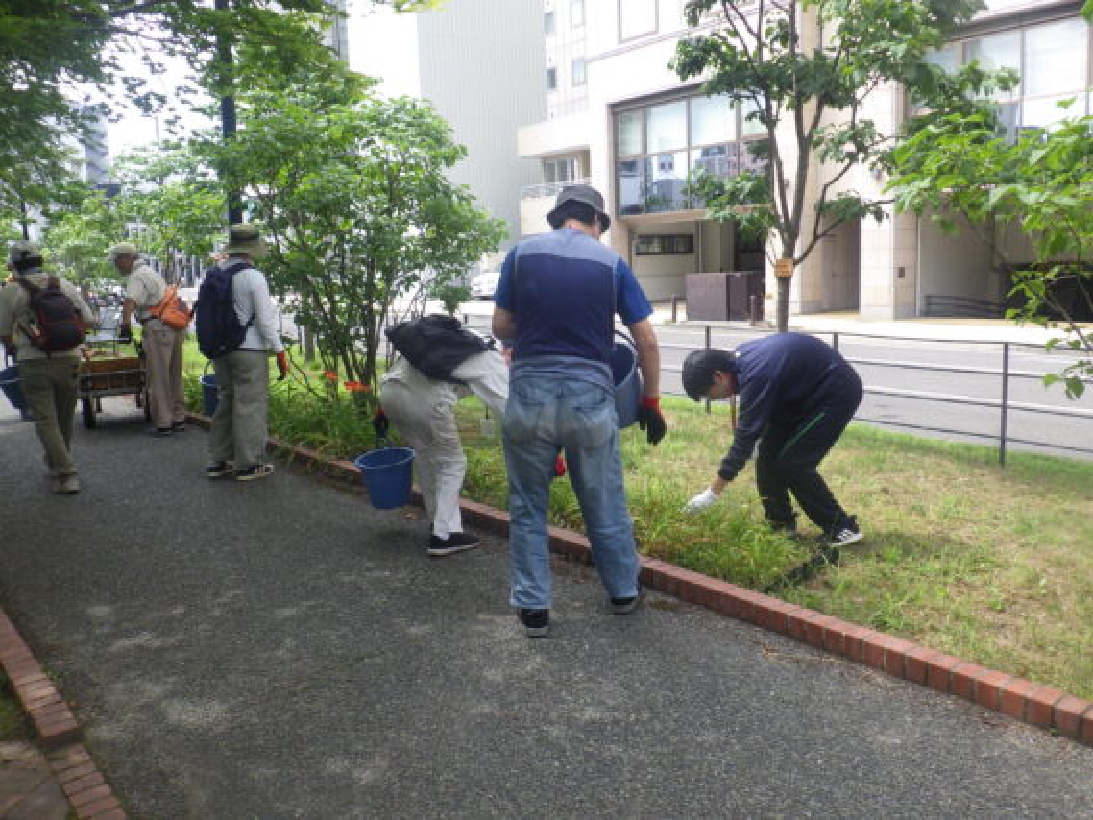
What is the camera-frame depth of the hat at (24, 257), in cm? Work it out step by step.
Opposite edges: (8, 258), (43, 258)
Physical span across the view: about 23.7 cm
Apparent span = 43 - 8 = 35 px
Focal length: about 880 px
Distance = focal length * physical span / apparent span = 880 * 23.7 / 35 = 595.9 cm
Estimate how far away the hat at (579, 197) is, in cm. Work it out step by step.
Opposite edges: (547, 216), (609, 216)
Physical span across the view: about 24.1 cm
Apparent span = 609 - 547 = 62 px
Distance = focal length * physical span / apparent span = 880 * 24.1 / 62 = 342.1 cm
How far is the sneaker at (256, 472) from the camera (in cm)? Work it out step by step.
Opposite edges: (234, 477), (274, 468)
Physical span across the view: about 28.0 cm
Apparent span = sqrt((274 - 234)^2 + (477 - 468)^2) = 41 px
Distance = focal length * physical span / apparent span = 880 * 28.0 / 41 = 601.0 cm
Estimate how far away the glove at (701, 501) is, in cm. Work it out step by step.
Opposite edges: (685, 511), (715, 492)
Physical span across the view: about 16.6 cm
Apparent span = sqrt((715 - 685)^2 + (511 - 492)^2) = 36 px
Distance = focal length * physical span / apparent span = 880 * 16.6 / 36 = 405.8 cm
